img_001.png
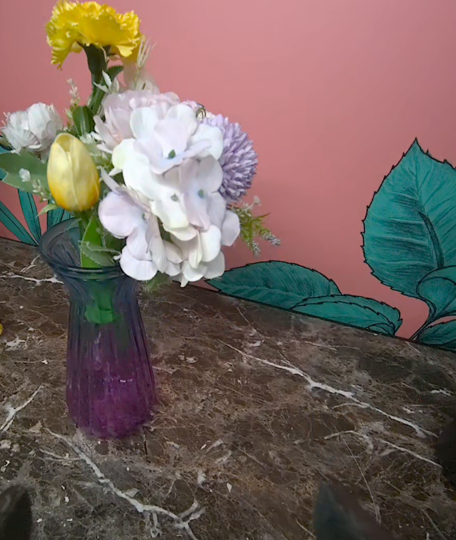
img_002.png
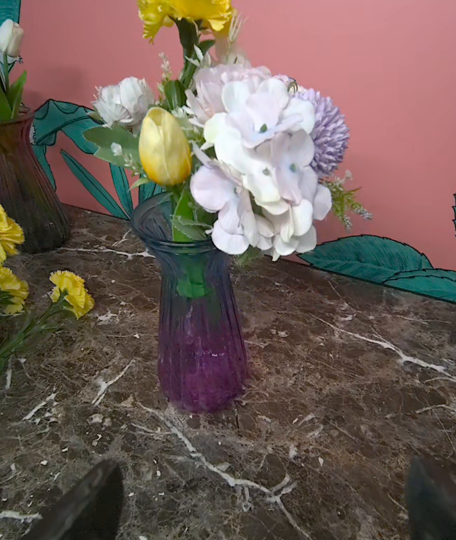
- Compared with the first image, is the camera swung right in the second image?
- no
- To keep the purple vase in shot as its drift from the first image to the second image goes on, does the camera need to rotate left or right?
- right
